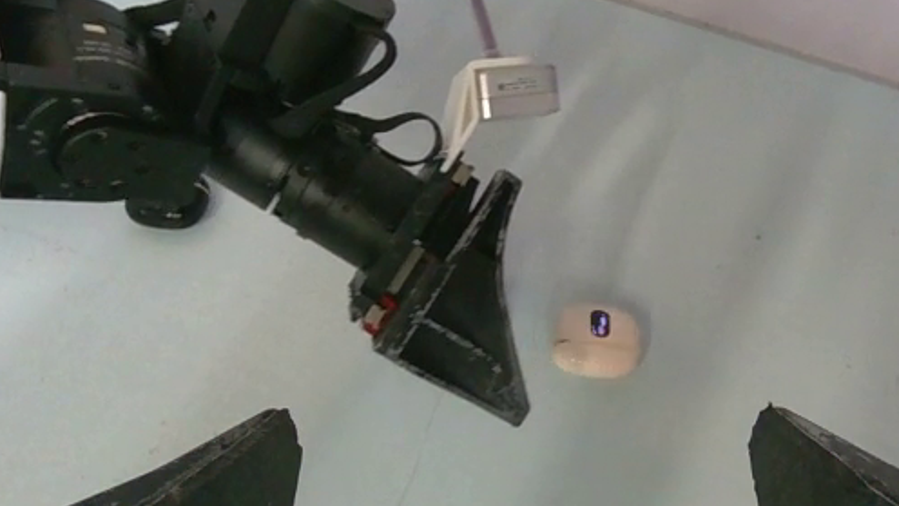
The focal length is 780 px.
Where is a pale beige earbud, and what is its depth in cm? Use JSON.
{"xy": [597, 341], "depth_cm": 47.8}
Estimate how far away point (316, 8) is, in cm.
31.8
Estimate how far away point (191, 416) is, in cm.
47.0
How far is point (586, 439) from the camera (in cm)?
46.1
